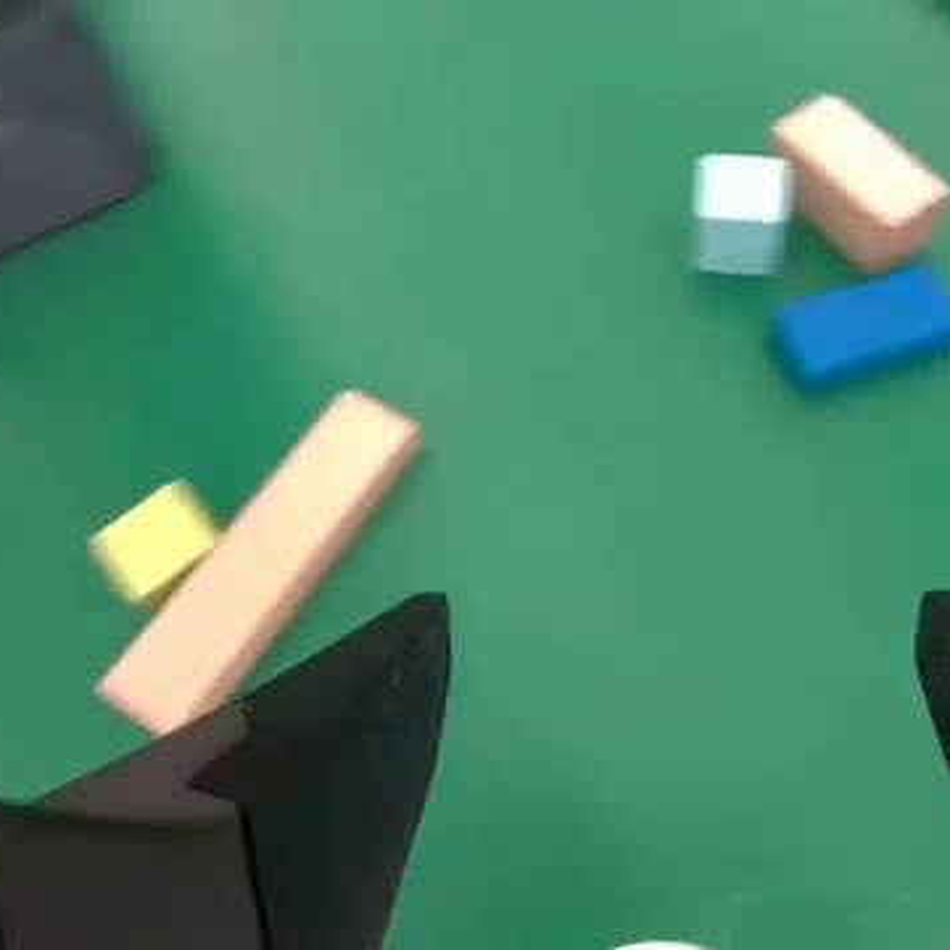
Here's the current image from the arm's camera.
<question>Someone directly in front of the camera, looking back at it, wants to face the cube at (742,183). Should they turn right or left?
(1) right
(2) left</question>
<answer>(2) left</answer>
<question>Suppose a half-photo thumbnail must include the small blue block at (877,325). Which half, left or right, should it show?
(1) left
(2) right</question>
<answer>(2) right</answer>
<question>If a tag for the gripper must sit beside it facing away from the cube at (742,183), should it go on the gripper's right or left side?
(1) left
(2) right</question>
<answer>(1) left</answer>
